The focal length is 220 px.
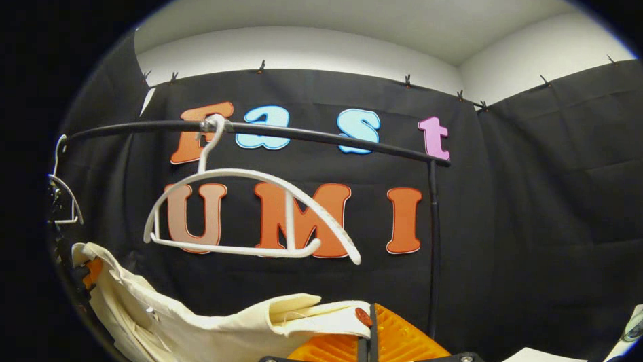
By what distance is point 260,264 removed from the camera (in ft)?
2.623

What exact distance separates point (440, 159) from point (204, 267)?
38.15 inches

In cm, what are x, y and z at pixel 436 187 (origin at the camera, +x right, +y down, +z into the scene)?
(23.8, 1.2, 40.5)

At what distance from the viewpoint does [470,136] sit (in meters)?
1.066

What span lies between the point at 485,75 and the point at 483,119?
40.62 inches

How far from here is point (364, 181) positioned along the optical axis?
938 mm

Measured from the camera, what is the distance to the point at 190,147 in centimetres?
86.9

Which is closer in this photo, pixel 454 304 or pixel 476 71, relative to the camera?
pixel 454 304

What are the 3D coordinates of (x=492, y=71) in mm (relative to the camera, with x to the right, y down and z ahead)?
(1583, -1344, 1410)

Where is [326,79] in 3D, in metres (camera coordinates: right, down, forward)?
(-0.001, -0.619, 1.052)

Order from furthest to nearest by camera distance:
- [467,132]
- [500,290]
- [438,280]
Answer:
1. [467,132]
2. [500,290]
3. [438,280]

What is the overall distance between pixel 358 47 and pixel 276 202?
6.077 feet

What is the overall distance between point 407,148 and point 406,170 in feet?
0.405

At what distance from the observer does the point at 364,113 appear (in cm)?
100.7

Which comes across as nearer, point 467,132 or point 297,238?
point 297,238

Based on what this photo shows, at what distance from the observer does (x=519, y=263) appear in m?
0.708

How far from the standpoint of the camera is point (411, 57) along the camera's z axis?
1801 mm

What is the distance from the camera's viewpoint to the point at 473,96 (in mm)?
1667

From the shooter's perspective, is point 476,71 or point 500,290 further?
point 476,71

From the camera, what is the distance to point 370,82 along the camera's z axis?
1.075 m

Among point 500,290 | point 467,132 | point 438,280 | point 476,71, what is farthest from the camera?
point 476,71

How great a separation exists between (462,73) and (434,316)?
2661 mm

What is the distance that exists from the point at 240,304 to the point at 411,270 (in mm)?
788
